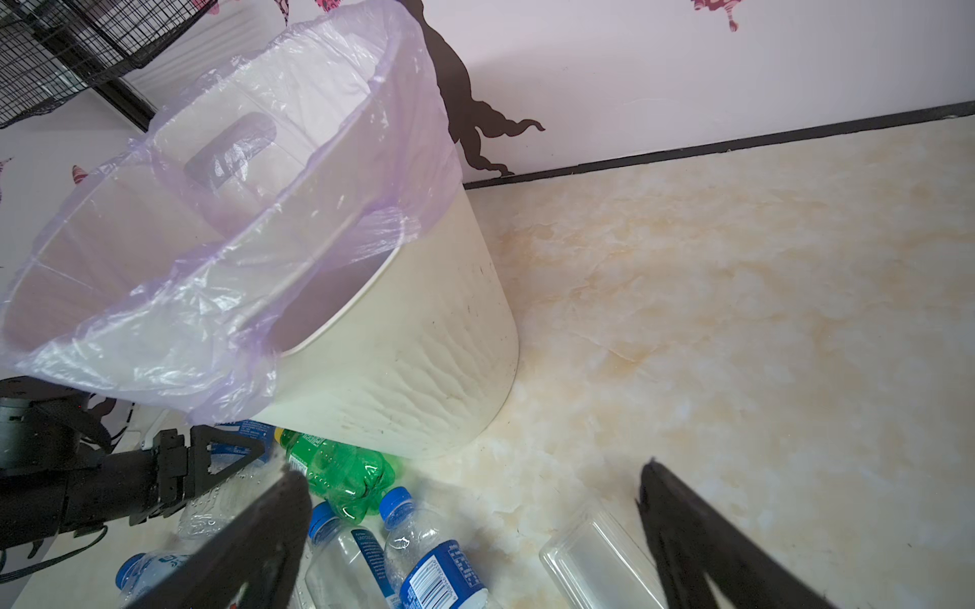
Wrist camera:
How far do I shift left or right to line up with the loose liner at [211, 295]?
9.1 cm to the left
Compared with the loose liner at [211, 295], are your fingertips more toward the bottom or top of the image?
Bottom
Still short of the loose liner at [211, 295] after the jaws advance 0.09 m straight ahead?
No
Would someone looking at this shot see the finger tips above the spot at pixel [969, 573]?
Yes
